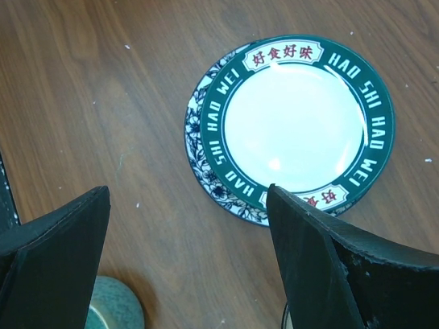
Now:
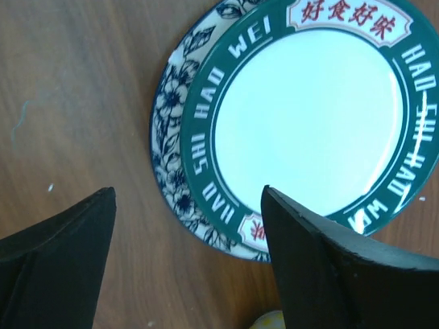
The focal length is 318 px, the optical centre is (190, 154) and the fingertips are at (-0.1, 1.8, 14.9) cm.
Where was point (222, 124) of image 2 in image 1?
[231, 137]
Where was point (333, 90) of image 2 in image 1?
[296, 97]
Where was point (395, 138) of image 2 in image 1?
[358, 111]
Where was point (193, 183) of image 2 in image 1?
[217, 170]
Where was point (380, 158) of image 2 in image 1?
[354, 129]
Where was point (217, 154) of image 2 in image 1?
[232, 154]
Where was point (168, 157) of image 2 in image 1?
[201, 162]
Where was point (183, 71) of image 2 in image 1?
[198, 111]
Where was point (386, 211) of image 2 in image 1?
[376, 164]
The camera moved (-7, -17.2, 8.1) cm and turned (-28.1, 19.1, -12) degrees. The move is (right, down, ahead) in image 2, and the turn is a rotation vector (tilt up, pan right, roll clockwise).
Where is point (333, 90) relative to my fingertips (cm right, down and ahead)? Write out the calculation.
In image 1: (296, 97)
Lens distortion: small
With the camera's turn undone = (296, 97) rotated by (28.1, -19.1, 12) degrees = (225, -67)
Disparity in y = -67 - 90 = -157 px
Pixels from centre = -67 - 154 = -221 px
Depth = (focal length × move down - pixels from centre × move ahead) / disparity = (318 × (-17.2) - (-221) × 8.1) / (-157) = (-5469.6 - (-1790.1)) / (-157) = -3679.5 / (-157) = 23.4 cm
Right of the camera ≈ 10.7 cm
Down from the camera ≈ -4.8 cm
Offset = (right, down, depth) - fingertips = (10.7, -4.8, 23.4) - (-0.1, 1.8, 14.9) = (10.8, -6.6, 8.5) cm
Between the fingers? no
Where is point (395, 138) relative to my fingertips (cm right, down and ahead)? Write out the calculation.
In image 1: (358, 111)
Lens distortion: small
With the camera's turn undone = (358, 111) rotated by (28.1, -19.1, 12) degrees = (277, -27)
Disparity in y = -27 - 138 = -165 px
Pixels from centre = -27 - 154 = -181 px
Depth = (focal length × move down - pixels from centre × move ahead) / disparity = (318 × (-17.2) - (-181) × 8.1) / (-165) = (-5469.6 - (-1466.1)) / (-165) = -4003.5 / (-165) = 24.3 cm
Right of the camera ≈ 16.0 cm
Down from the camera ≈ -1.2 cm
Offset = (right, down, depth) - fingertips = (16.0, -1.2, 24.3) - (-0.1, 1.8, 14.9) = (16.1, -3.0, 9.4) cm
Between the fingers? no
